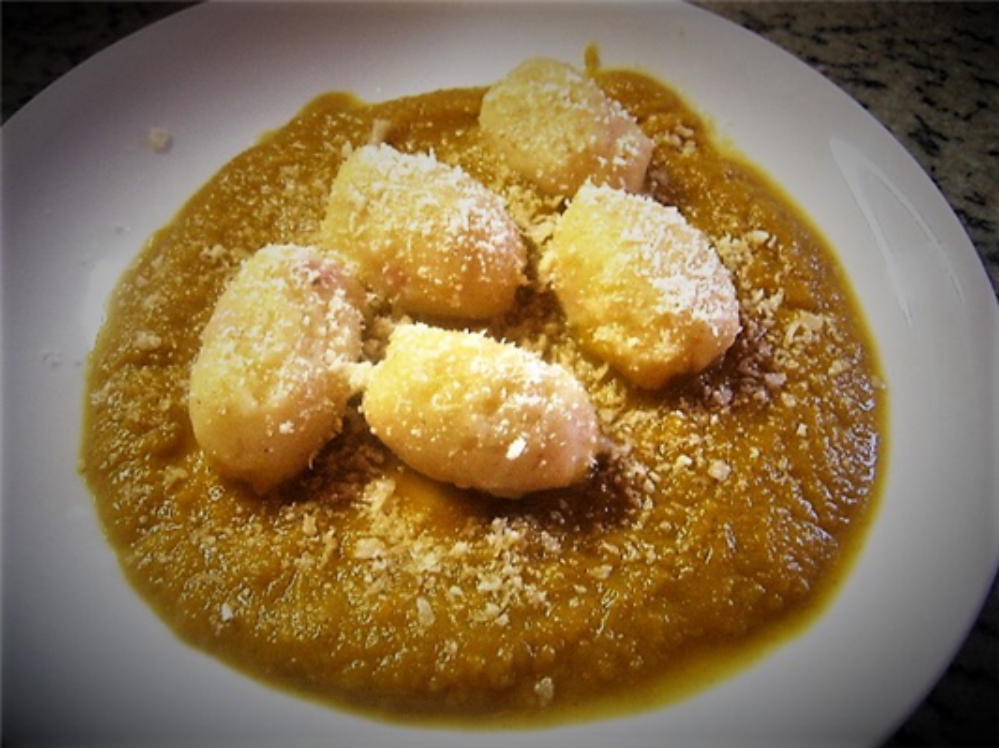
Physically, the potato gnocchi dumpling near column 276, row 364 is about 5.5 centimeters in length.
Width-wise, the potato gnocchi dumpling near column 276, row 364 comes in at 3.6 centimeters.
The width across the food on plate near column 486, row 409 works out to 18.4 centimeters.
